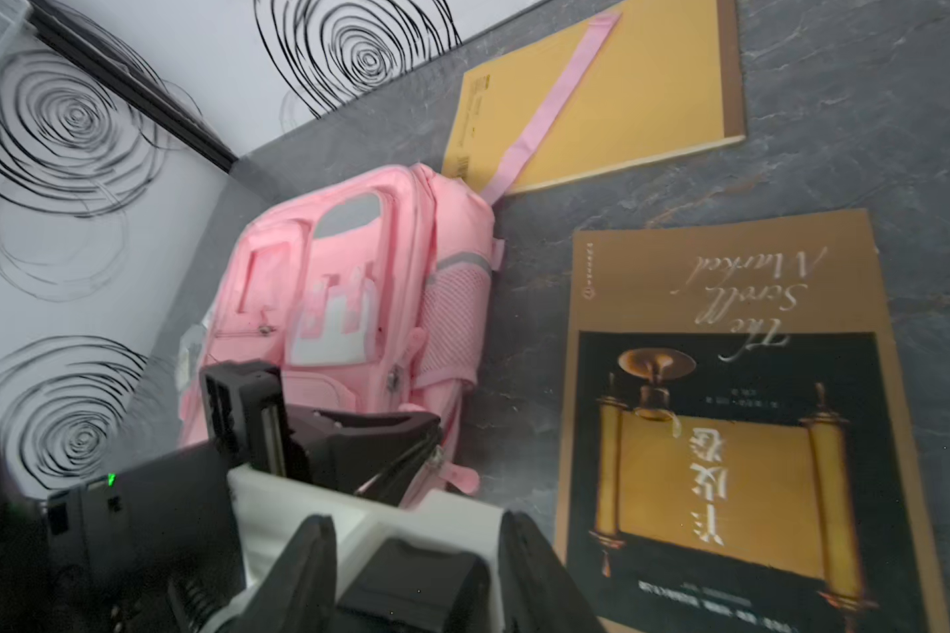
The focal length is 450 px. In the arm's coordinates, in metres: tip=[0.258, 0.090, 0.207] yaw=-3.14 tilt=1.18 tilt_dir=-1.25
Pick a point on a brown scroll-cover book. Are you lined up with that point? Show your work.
Brown scroll-cover book: at (725, 438)
Where the gripper would land, going straight down: (640, 576)
Gap right in the image ≈ 0.055 m
Gap up in the image ≈ 0.053 m
Image right, in the arm's axes = (cos(yaw), sin(yaw)) = (cos(-3.14), sin(-3.14)) = (-1.000, -0.002)
Image up, in the arm's axes = (-sin(yaw), cos(yaw)) = (0.002, -1.000)
Move = gap right × image right + gap up × image up = 0.055 × (-1.000, -0.002) + 0.053 × (0.002, -1.000) = (-0.055, -0.053) m
New position = tip + move = (0.258, 0.090) + (-0.055, -0.053) = (0.203, 0.037) m
Length of the move = √((-0.055)² + (-0.053)²) = 0.076 m
Lined up (within 0.02 m)? 0.076 ≥ 0.02, so no
